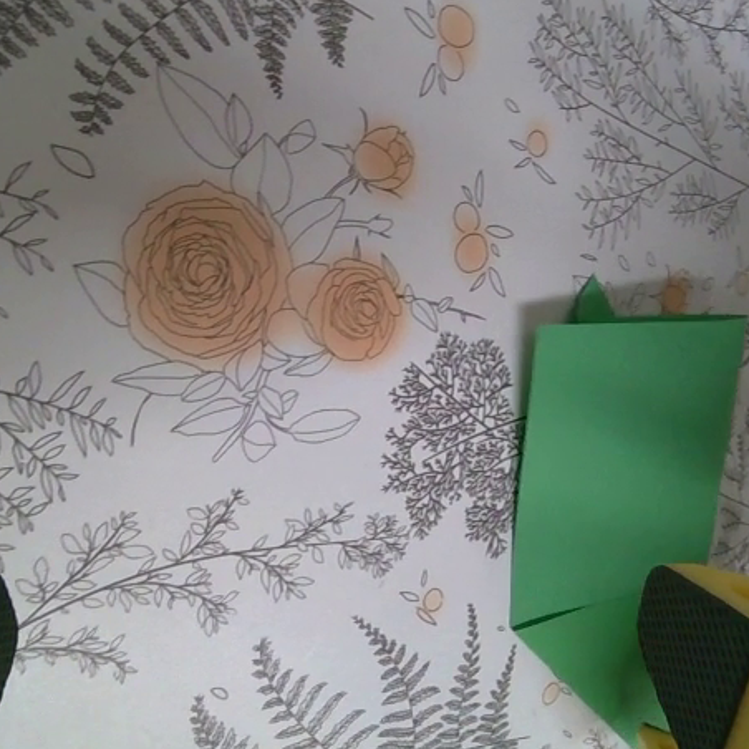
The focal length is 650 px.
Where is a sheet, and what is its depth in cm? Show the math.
Location: (630, 444)
Edge pixels: (585, 699), (643, 319)
Apparent size = √((643 - 585)² + (699 - 319)²) = 384 px
Physical size ≈ 13.8 cm
Depth = focal length × physical size / apparent size = 650 × 13.8 / 384 = 23.4 cm
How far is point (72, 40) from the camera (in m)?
0.127
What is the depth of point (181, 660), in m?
0.151
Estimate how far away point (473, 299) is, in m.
0.187
